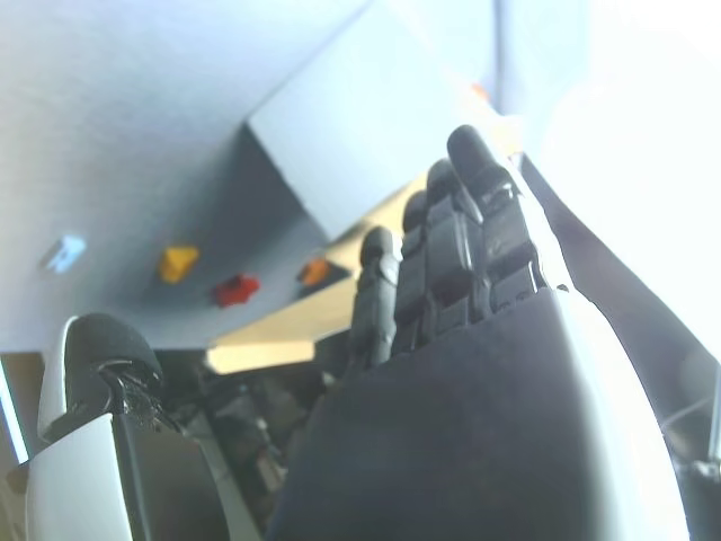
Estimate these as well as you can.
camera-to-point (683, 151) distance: 35.4 centimetres
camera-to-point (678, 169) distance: 37.2 centimetres
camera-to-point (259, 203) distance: 40.8 centimetres
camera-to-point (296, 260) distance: 56.0 centimetres
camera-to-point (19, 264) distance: 30.0 centimetres
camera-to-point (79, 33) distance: 20.2 centimetres
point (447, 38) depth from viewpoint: 36.5 centimetres
